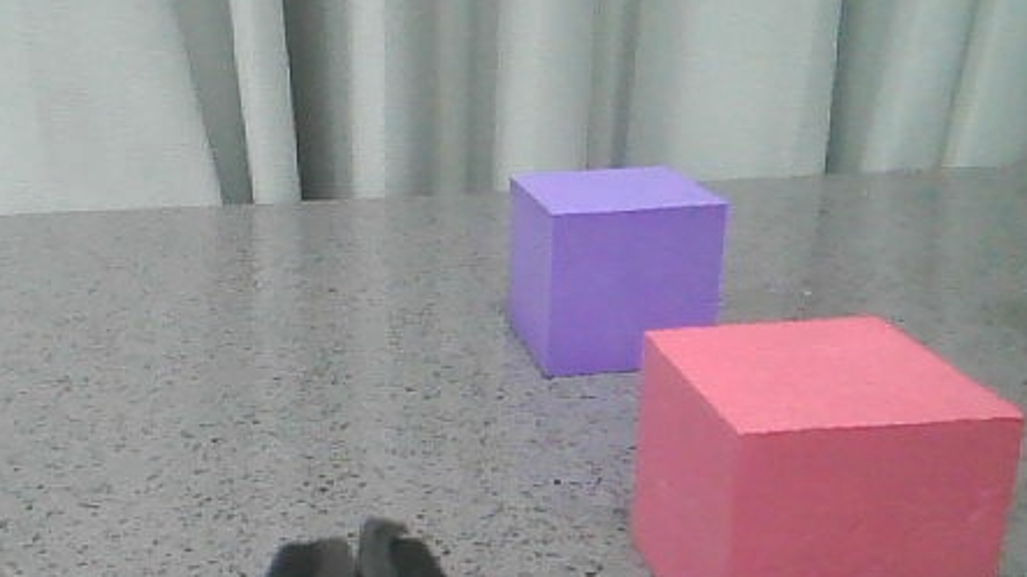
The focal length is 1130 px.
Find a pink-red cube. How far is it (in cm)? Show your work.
Location: (824, 471)
Edges: (637, 505), (1012, 483)
Apparent span = √((1012 − 637)² + (505 − 483)²) = 376 px
Real span ≈ 8.4 cm
Depth = focal length × real span / apparent span = 1130 × 8.4 / 376 = 25.2 cm
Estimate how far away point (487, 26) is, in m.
0.648
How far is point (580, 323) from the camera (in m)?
0.397
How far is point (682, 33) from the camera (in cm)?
65.4
